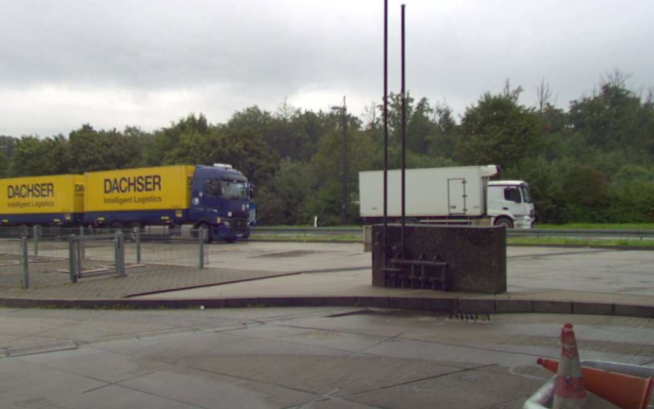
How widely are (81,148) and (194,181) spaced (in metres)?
32.9

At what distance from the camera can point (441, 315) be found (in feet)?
31.3

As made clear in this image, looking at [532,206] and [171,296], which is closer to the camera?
[171,296]

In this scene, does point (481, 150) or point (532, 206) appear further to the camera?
point (481, 150)

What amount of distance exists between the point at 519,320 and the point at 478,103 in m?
41.2

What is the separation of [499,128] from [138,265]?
3492 cm

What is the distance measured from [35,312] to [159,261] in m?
6.14

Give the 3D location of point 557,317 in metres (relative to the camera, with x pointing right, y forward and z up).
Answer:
(3.12, 8.85, -1.50)

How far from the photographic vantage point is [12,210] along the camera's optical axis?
37046 millimetres

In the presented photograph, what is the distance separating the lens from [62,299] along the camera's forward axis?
31.2ft

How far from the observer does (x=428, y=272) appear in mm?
10348

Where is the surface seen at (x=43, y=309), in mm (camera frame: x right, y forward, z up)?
(-4536, 9337, -1646)

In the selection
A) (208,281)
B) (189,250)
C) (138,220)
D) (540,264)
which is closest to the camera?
(208,281)

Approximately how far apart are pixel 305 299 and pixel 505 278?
323cm

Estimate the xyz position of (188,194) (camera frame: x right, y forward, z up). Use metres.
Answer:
(-7.21, 31.05, 0.48)

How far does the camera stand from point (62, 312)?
30.1 feet

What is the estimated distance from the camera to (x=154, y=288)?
1095cm

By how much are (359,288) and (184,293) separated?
9.90 feet

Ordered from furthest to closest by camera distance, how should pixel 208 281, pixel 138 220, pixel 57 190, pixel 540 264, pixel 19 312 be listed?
1. pixel 57 190
2. pixel 138 220
3. pixel 540 264
4. pixel 208 281
5. pixel 19 312

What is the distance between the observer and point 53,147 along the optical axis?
61.3 meters

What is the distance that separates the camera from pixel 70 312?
9177 millimetres

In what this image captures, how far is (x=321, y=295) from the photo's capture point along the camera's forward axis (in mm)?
9867
